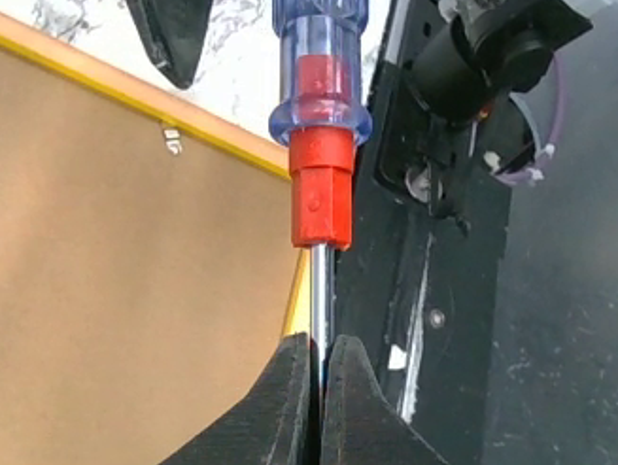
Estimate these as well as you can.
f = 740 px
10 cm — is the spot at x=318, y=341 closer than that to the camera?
No

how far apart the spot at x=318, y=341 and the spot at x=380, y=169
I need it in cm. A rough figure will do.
38 cm

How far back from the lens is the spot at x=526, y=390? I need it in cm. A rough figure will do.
49 cm

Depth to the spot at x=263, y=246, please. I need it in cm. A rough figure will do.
43 cm

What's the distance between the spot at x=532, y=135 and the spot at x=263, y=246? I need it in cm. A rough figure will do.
28 cm

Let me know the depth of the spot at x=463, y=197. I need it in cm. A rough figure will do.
53 cm

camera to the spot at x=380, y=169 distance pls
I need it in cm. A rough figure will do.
50 cm

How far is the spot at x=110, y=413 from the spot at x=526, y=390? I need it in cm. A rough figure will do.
28 cm

